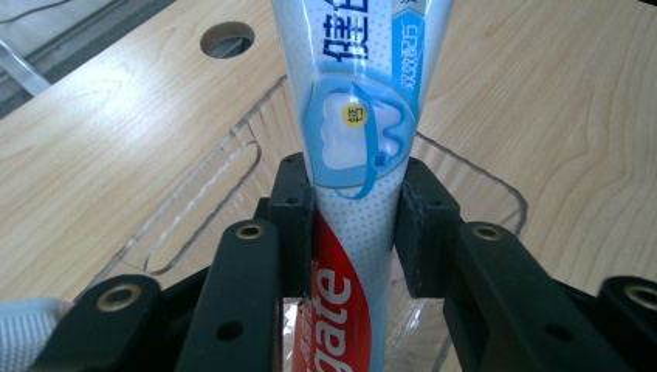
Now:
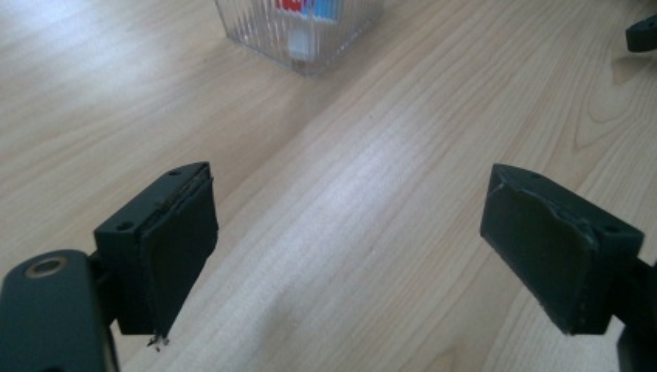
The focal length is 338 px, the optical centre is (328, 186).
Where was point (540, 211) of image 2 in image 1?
on the gripper
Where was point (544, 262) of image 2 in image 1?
on the gripper
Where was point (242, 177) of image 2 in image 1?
out of view
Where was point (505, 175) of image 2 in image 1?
on the gripper
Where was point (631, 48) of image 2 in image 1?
out of view
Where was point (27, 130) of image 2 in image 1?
out of view
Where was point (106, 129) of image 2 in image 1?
out of view
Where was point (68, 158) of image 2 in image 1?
out of view
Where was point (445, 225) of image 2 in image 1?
out of view
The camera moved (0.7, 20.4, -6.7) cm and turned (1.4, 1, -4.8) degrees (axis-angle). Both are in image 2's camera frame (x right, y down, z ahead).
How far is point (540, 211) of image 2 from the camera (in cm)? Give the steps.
In image 1: it moves with the camera, so can't triangulate
Depth ≈ 7.7 cm
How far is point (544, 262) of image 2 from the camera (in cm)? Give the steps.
In image 1: it moves with the camera, so can't triangulate
Depth ≈ 7.7 cm
